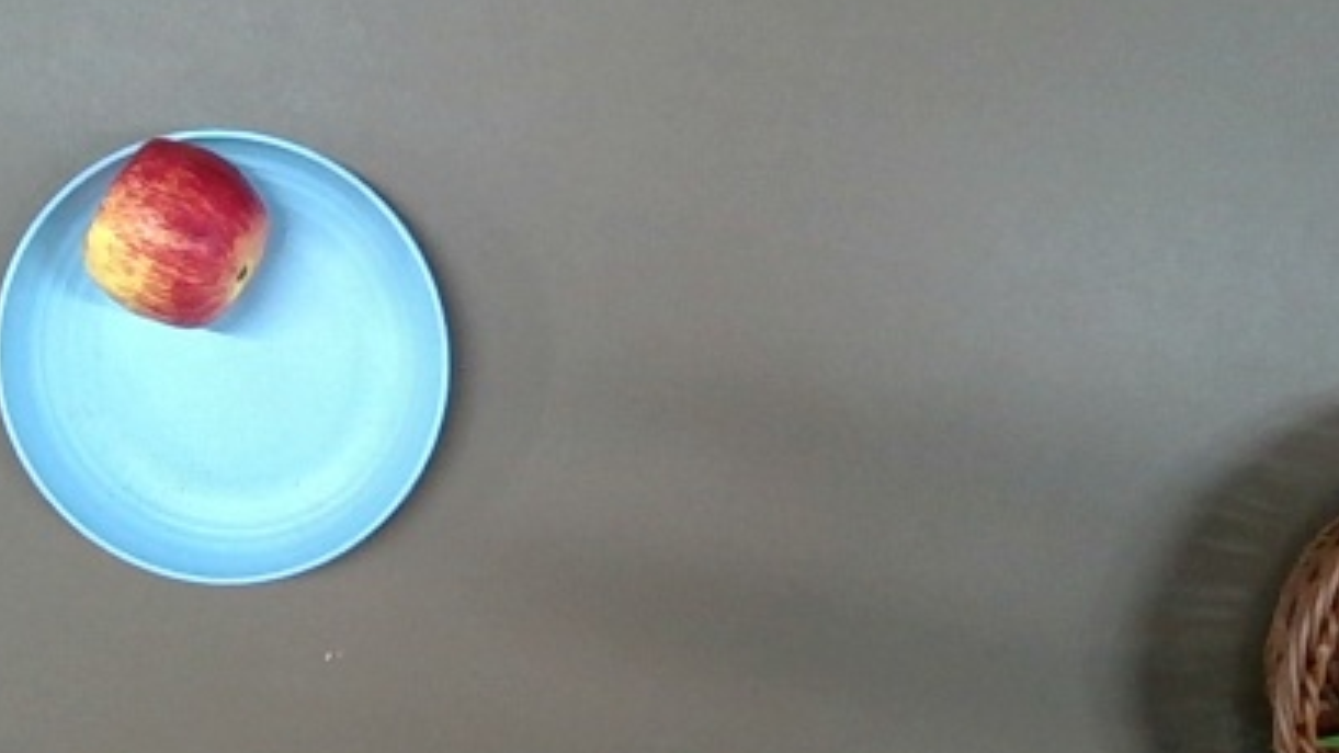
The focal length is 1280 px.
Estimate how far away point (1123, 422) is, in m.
0.588
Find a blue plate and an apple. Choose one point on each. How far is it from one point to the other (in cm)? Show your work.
Blue plate: at (241, 432), depth ≈ 58.1 cm
Apple: at (179, 231), depth ≈ 50.4 cm
Difference across the image ≈ 8.2 cm
Depth difference = 58.1 − 50.4 = 7.7 cm
Straight-line distance = √(difference across the image² + depth difference²) = √(8.2² + 7.7²) = 11.2 cm
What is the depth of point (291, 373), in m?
0.578
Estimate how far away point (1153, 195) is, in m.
0.574
